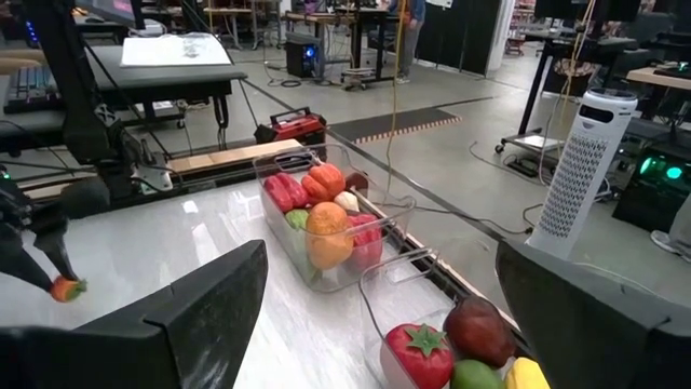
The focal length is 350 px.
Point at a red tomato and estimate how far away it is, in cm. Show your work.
Position in the image: (416, 341)
Edge pixels: (403, 368), (444, 339)
Size in the image = √((444 - 403)² + (368 - 339)²) = 50 px
Real size ≈ 4.9 cm
Depth = focal length × real size / size in the image = 350 × 4.9 / 50 = 34.3 cm
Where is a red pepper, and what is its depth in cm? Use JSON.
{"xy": [296, 190], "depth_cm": 57.7}
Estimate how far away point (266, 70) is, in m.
5.430
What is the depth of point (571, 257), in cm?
197.7
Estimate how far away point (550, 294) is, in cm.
8.1
